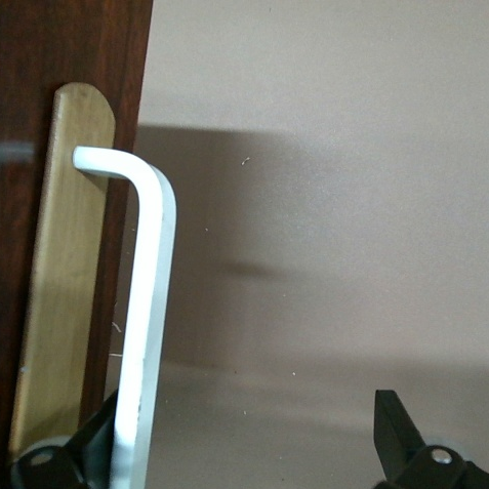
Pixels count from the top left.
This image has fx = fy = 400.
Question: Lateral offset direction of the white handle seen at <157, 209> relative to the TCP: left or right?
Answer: left

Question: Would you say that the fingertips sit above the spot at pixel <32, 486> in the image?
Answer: yes

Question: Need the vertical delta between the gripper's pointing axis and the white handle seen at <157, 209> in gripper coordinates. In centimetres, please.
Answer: up: 7.8 centimetres

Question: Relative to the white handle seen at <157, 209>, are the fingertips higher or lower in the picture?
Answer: lower

